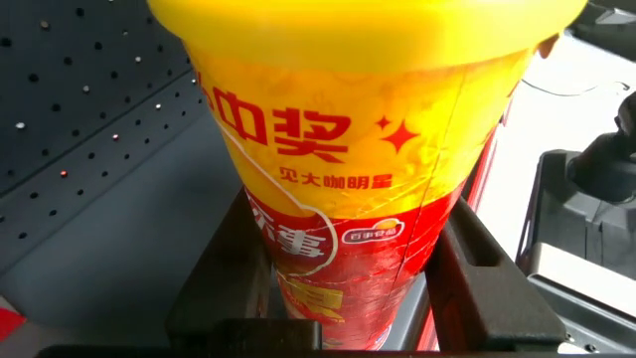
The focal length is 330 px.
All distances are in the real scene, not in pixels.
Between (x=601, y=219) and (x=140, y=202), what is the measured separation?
55.9cm

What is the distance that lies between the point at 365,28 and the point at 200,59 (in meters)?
0.027

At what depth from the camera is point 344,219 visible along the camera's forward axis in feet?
0.211

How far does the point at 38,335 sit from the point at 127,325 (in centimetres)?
5.7

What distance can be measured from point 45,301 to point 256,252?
25.6 centimetres

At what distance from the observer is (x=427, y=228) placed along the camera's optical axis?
0.073 m

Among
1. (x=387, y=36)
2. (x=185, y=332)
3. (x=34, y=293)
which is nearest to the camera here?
(x=387, y=36)

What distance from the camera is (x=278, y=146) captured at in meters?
0.054

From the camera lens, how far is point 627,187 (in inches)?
15.96

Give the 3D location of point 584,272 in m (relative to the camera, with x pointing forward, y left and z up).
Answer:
(0.377, -0.313, -0.105)

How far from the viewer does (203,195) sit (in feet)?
1.028

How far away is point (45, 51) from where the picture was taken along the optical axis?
0.219m

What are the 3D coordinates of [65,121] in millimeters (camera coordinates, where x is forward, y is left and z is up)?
(249, 196, 48)

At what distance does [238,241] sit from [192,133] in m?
0.318

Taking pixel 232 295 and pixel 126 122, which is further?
pixel 126 122

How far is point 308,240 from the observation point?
71 millimetres

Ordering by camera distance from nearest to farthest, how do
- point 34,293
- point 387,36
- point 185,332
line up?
point 387,36, point 185,332, point 34,293

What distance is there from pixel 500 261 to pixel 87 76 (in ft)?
0.981

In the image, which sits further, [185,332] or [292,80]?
[185,332]

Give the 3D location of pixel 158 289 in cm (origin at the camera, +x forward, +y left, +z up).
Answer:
(25.5, 12.6, -8.4)

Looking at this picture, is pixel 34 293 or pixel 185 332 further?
pixel 34 293

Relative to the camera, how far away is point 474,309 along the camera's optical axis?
2.79 inches

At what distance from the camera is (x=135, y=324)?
0.239m
